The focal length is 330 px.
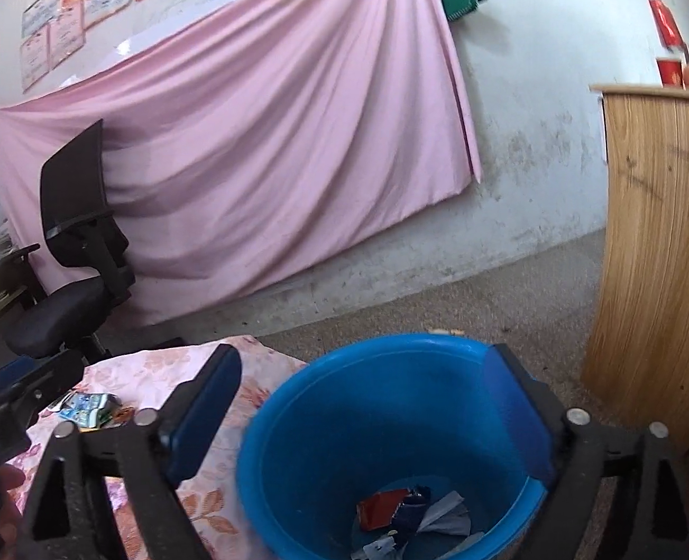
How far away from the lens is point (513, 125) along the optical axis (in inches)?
40.79

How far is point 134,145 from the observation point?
0.85 m

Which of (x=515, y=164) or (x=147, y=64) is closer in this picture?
(x=147, y=64)

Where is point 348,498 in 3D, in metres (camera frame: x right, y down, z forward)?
(0.002, 0.302, 0.374)

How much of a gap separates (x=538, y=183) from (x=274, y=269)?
43.70 inches

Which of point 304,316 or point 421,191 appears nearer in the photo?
point 421,191

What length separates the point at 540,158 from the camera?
110.4 centimetres

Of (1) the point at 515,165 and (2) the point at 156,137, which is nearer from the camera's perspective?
(2) the point at 156,137

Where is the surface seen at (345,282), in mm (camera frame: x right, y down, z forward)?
(4, 8, 1205)

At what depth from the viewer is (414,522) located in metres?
0.33

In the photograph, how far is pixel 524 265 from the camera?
1227mm

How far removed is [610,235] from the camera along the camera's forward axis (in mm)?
463

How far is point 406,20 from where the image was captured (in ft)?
2.59

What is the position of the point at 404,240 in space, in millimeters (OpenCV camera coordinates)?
(218, -143, 1170)

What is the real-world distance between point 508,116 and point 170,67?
4.019 feet

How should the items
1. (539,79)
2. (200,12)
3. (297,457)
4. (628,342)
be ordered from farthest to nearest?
(539,79) → (200,12) → (628,342) → (297,457)

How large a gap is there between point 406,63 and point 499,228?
0.74 m

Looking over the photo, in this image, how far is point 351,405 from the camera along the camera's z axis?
0.35 metres

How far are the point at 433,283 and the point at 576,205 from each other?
0.81 meters

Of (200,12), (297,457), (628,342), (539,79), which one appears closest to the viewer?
(297,457)

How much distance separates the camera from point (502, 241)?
4.033 ft

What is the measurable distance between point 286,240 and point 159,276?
483mm

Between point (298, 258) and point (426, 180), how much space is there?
0.50m
